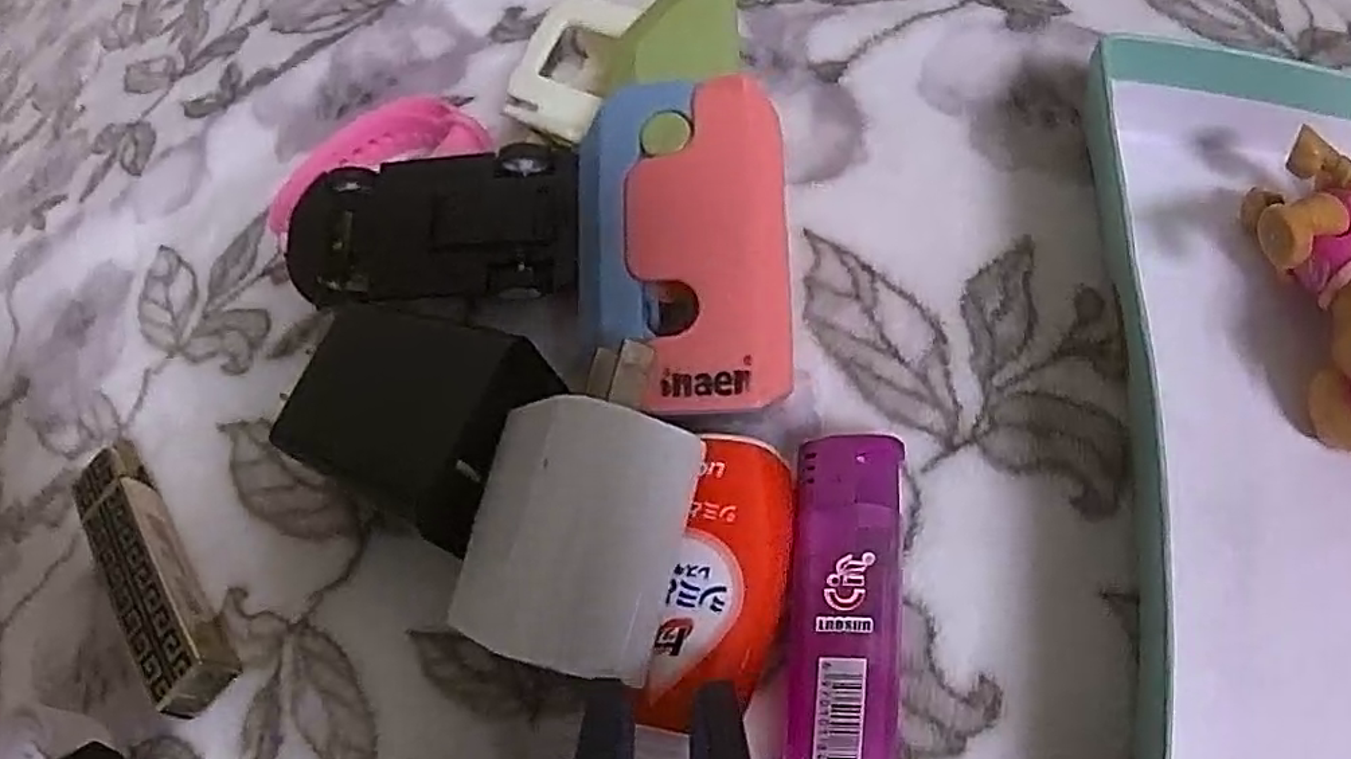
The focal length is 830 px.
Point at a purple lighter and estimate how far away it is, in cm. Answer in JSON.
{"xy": [848, 523], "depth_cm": 14.6}
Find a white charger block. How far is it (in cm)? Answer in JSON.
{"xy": [586, 499], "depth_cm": 13.3}
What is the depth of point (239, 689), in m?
0.17
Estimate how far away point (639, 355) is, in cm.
15.3
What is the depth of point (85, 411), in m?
0.22
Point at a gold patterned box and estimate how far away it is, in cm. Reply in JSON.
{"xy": [176, 638], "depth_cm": 16.6}
